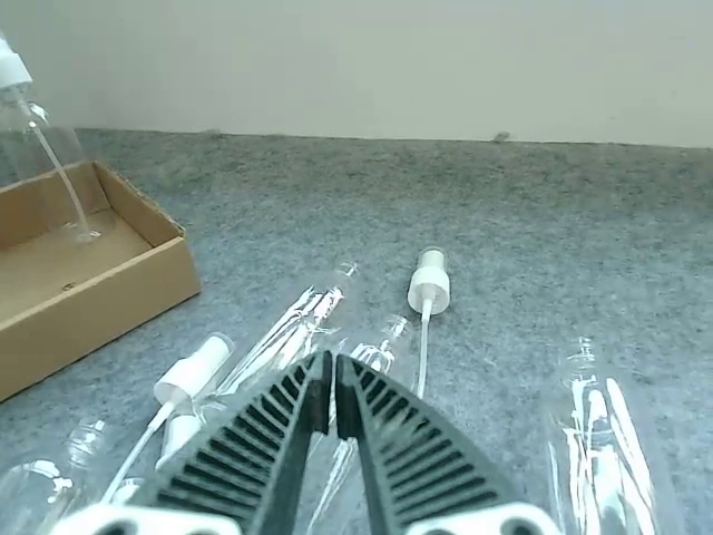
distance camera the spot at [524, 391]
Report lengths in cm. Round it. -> 24 centimetres.
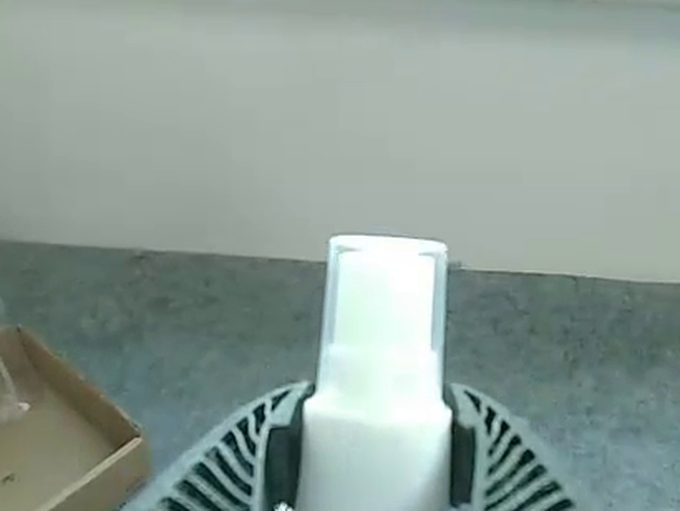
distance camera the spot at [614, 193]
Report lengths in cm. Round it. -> 53 centimetres.
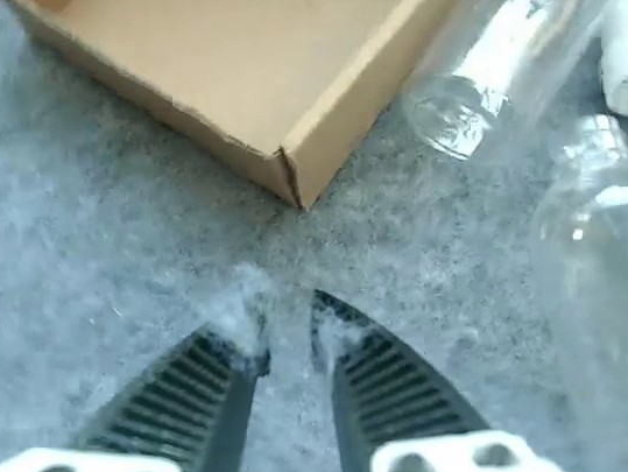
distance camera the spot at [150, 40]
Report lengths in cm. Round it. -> 20 centimetres.
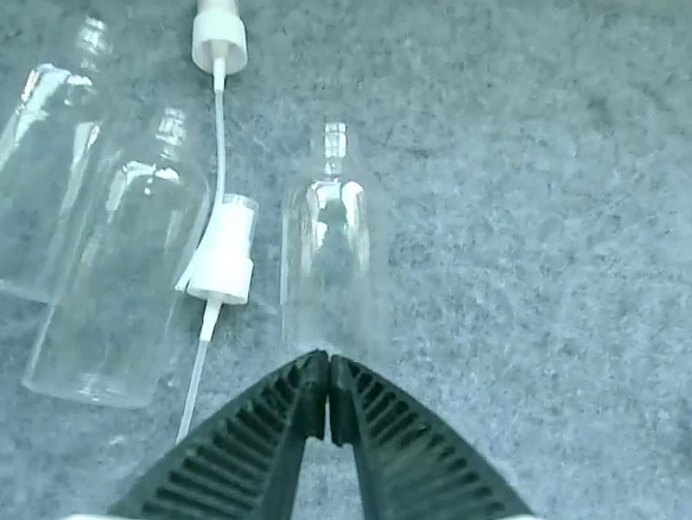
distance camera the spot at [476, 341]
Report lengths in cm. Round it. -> 22 centimetres.
